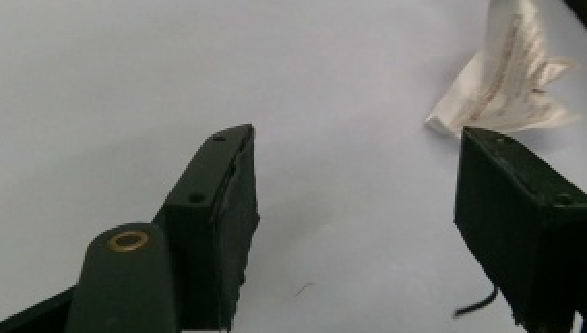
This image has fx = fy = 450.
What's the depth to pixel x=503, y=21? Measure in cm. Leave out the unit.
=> 13.8
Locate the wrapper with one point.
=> x=503, y=69
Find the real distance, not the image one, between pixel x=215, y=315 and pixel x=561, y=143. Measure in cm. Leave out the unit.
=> 13.6
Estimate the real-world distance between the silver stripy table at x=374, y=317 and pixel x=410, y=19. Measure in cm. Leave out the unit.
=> Silver stripy table not visible
